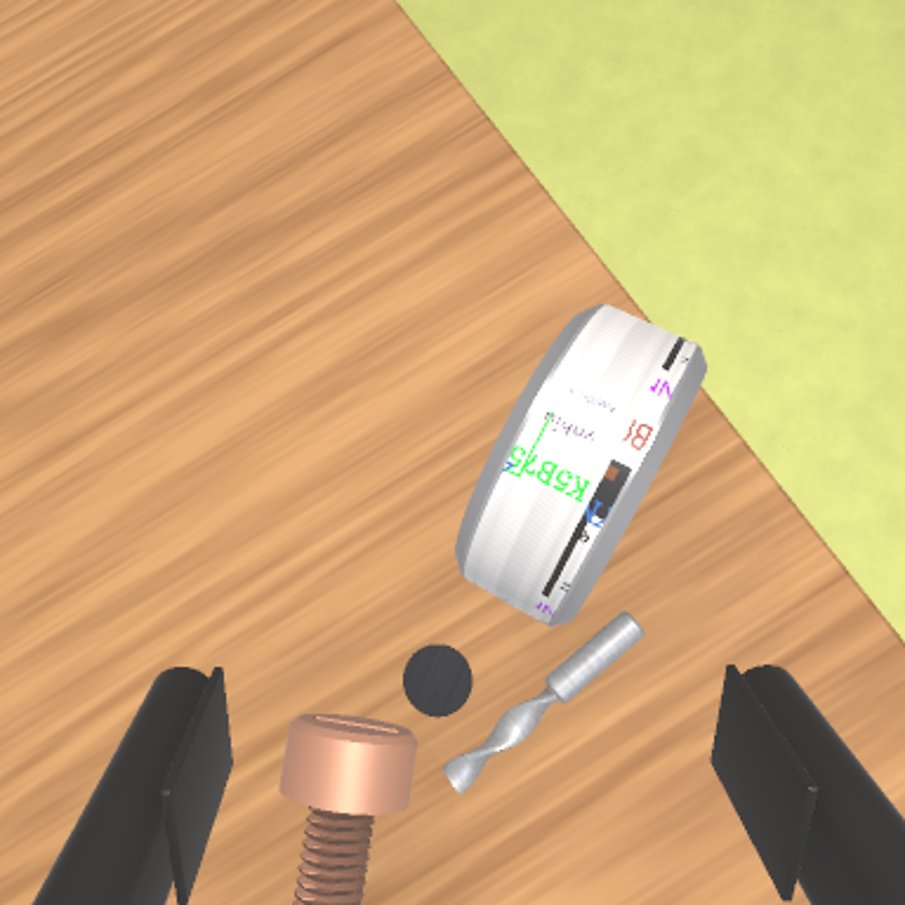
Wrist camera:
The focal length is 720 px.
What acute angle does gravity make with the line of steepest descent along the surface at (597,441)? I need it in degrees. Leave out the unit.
85

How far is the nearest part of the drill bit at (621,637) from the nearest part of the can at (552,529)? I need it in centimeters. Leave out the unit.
1.5

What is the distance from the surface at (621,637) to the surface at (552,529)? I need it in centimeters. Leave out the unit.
7.5

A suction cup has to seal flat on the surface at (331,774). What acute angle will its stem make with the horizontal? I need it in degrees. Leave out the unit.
89

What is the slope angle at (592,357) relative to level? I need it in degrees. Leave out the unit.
21

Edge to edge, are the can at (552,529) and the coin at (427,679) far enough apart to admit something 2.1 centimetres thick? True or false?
True.

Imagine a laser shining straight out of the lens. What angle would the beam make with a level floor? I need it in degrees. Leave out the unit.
74

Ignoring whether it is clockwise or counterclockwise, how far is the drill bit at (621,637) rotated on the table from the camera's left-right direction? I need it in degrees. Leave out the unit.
40

